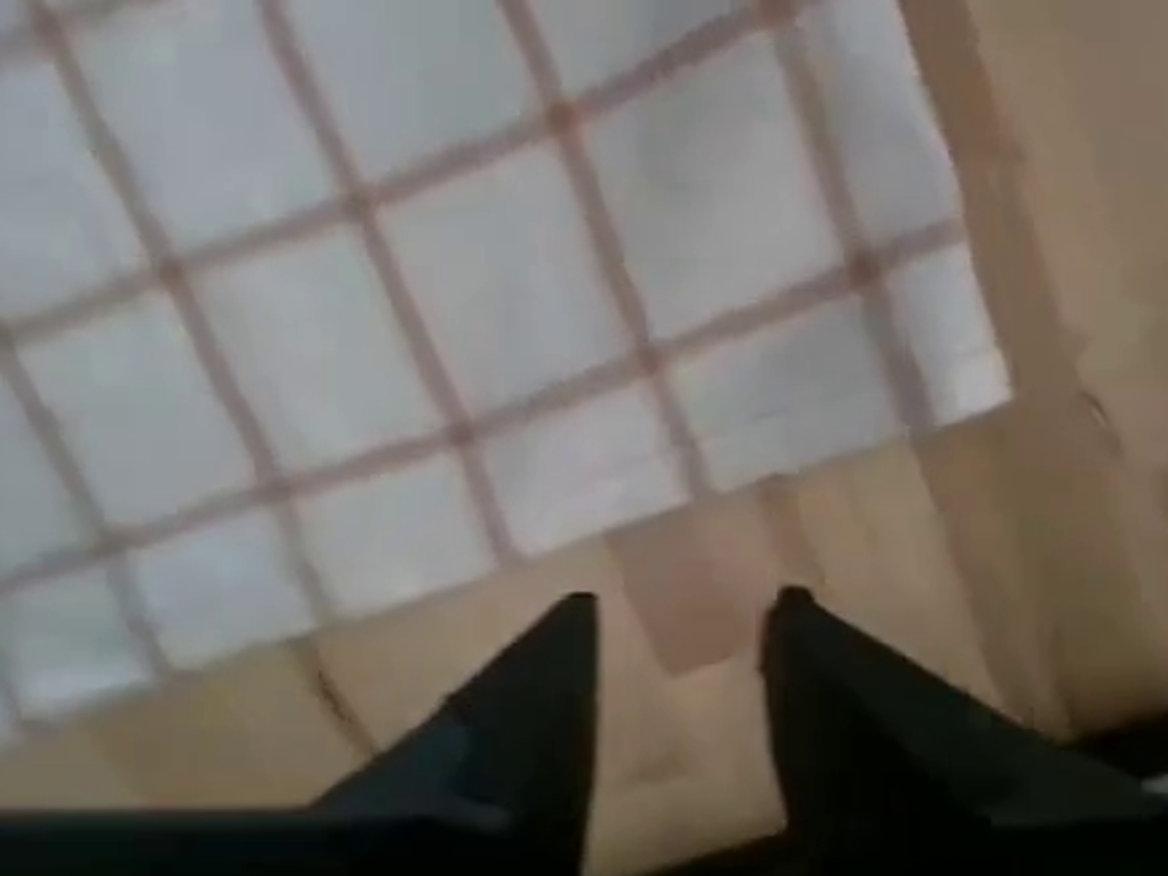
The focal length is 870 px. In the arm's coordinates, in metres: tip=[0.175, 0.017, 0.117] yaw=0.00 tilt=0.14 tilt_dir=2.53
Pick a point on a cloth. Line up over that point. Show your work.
Cloth: at (287, 304)
Spot straight below the gripper: (700, 420)
Gap right in the image ≈ -0.111 m
Gap up in the image ≈ 0.031 m
Image right, in the arm's axes = (cos(yaw), sin(yaw)) = (cos(0.00), sin(0.00)) = (1.000, 0.000)
Image up, in the arm's axes = (-sin(yaw), cos(yaw)) = (0.000, 1.000)
Move = gap right × image right + gap up × image up = -0.111 × (1.000, 0.000) + 0.031 × (0.000, 1.000) = (-0.111, 0.031) m
New position = tip + move = (0.175, 0.017) + (-0.111, 0.031) = (0.064, 0.048) m
Distance to move = √((-0.111)² + 0.031²) = 0.115 m
Lined up before the move (within 0.02 m)? 0.115 ≥ 0.02, so no
